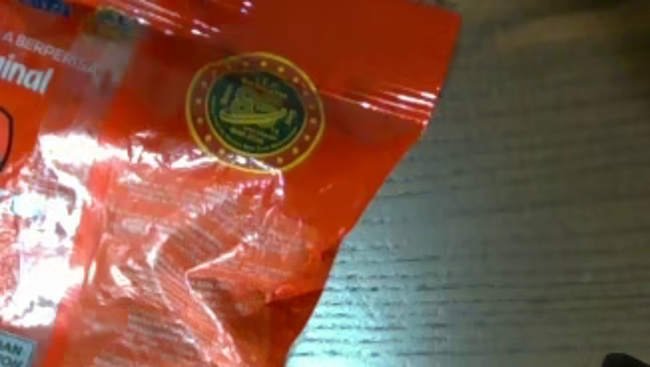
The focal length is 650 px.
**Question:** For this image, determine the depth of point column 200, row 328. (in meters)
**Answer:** I'd estimate 0.147 meters.

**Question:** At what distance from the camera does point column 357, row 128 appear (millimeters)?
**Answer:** About 138 millimeters from the camera.

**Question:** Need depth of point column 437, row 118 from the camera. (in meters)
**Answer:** Looks like 0.153 meters.

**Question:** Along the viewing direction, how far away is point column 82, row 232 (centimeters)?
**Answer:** 13.7 centimeters.

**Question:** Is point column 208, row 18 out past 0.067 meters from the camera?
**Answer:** yes

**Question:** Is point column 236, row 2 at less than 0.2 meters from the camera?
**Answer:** yes

